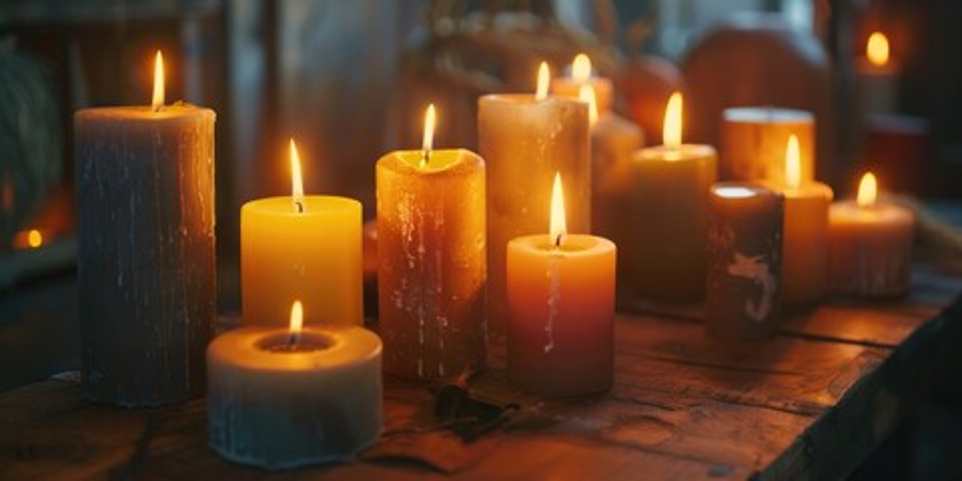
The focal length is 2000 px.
**Question:** In terms of distance to the camera, which is greater: pixel (632,215) or the orange candle at (431,259)?
Options: the orange candle at (431,259) | pixel (632,215)
**Answer:** pixel (632,215)

**Question:** the depth at the lit candle at (147,249)?
Options: 408.4 centimeters | 103.1 centimeters | 163.1 centimeters | 258.1 centimeters
**Answer:** 103.1 centimeters

**Question:** Relative to the camera, is pixel (750,345) nearer than pixel (133,175)?
Options: No | Yes
**Answer:** No

**Question:** distance camera pixel (395,329)
Options: 47.1 centimeters | 71.5 centimeters | 108.7 centimeters
**Answer:** 108.7 centimeters

**Question:** How far are the orange candle at (431,259) and the lit candle at (147,249) from each other?
Options: 31.6 centimeters | 7.2 centimeters | 66.3 centimeters | 15.1 centimeters
**Answer:** 15.1 centimeters

